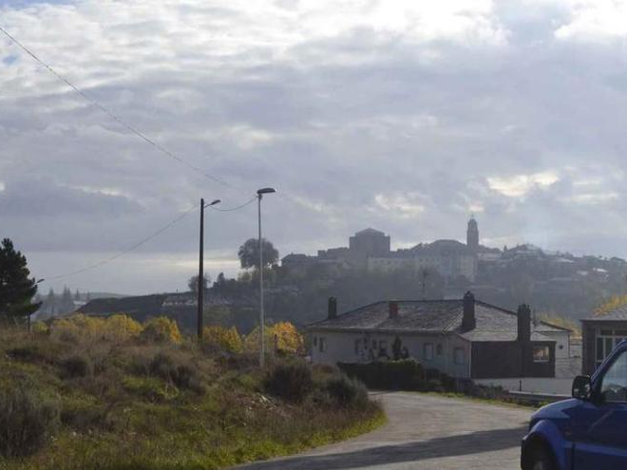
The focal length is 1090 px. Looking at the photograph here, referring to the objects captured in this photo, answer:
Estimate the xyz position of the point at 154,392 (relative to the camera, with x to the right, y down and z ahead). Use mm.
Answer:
(-4142, 4106, 28151)

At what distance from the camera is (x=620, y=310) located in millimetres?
58942

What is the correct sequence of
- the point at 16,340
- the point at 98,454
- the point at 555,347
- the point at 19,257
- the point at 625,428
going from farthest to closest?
the point at 555,347
the point at 19,257
the point at 16,340
the point at 98,454
the point at 625,428

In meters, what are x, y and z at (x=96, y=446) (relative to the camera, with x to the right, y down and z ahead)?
(-4.16, 4.07, 20.71)

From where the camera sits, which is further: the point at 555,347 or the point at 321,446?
the point at 555,347

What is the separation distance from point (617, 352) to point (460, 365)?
6592cm

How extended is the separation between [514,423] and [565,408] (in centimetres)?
2317

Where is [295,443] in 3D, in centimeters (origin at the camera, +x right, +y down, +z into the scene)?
(-41, 485, 2519)

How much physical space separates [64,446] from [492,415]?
2261cm

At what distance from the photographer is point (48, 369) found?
27463 mm

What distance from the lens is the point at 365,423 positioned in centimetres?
3345

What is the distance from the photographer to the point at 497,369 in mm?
76070

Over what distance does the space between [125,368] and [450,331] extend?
4835cm

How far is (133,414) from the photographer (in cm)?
2484

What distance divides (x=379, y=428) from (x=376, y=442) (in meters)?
7.03

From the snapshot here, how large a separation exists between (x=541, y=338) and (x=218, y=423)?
56.4 meters

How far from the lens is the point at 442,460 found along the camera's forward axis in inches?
771

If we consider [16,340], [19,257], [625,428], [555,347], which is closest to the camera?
[625,428]

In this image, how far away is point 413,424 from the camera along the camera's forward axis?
34354 mm

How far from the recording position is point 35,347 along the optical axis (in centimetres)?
2905

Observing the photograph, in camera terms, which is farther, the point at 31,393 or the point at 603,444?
the point at 31,393

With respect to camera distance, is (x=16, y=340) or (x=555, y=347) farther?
(x=555, y=347)

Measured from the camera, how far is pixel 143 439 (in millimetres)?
22793
